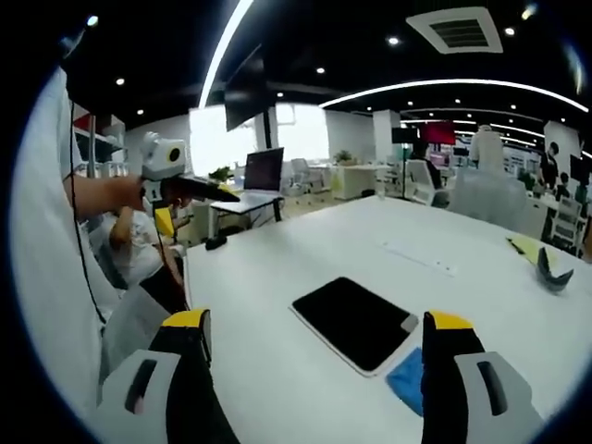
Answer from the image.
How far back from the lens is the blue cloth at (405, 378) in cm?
About 19.6 centimeters.

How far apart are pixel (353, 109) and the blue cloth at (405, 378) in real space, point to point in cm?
About 681.0 centimeters.

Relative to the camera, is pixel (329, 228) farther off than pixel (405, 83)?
No.

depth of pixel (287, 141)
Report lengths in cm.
About 490.1 centimeters.

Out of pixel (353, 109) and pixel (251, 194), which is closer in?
Pixel (251, 194).

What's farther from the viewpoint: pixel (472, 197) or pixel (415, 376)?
Pixel (472, 197).

